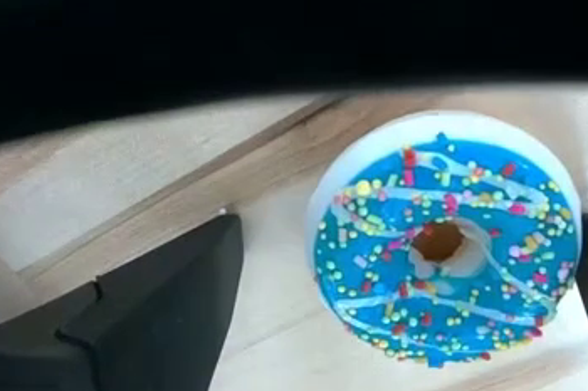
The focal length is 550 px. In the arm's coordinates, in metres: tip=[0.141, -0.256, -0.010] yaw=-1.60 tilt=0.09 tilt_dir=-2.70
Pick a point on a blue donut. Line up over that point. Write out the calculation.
Blue donut: at (461, 307)
Where the gripper would land: (412, 241)
Gap right in the picture: about 0.008 m
Gap up in the picture: about -0.008 m
Picture right, in the arm's axes = (cos(yaw), sin(yaw)) = (cos(-1.60), sin(-1.60)) = (-0.029, -1.000)
Picture up, in the arm's axes = (-sin(yaw), cos(yaw)) = (1.000, -0.029)
Move = gap right * picture right + gap up * picture up = 0.008 * (-0.029, -1.000) + (-0.008) * (1.000, -0.029) = (-0.008, -0.008) m
Target = tip + move = (0.141, -0.256) + (-0.008, -0.008) = (0.133, -0.264) m
Distance to move = sqrt((-0.008)^2 + (-0.008)^2) = 0.011 m
Lined up before moving (within 0.02 m)? 0.011 < 0.02, so yes
